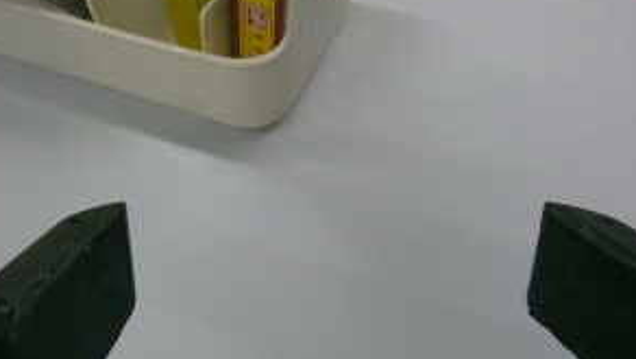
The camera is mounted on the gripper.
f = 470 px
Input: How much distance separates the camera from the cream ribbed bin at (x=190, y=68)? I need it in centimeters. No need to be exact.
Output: 19 cm
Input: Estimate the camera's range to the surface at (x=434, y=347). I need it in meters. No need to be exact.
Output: 0.17 m
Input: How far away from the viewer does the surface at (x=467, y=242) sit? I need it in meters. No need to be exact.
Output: 0.20 m
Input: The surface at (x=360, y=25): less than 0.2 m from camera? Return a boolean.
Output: false
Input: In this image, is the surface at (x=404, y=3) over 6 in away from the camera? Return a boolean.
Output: true
